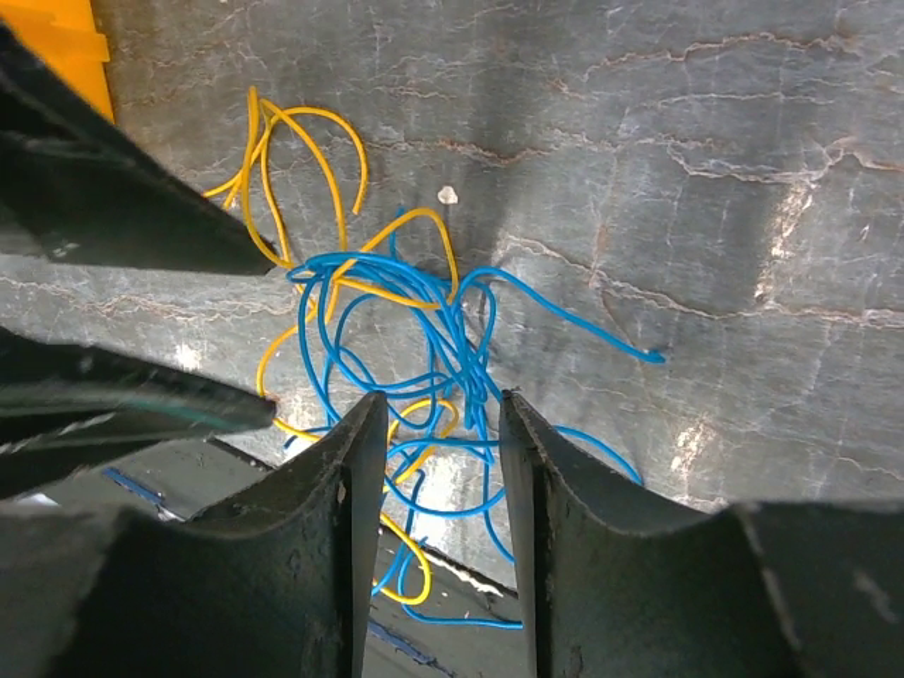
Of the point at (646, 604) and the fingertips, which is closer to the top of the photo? The fingertips.
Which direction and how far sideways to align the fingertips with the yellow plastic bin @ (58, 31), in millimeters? Left by 146 millimeters.
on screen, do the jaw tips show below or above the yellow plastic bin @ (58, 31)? Below.
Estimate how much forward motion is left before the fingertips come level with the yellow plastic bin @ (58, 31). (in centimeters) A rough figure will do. 15 centimeters.
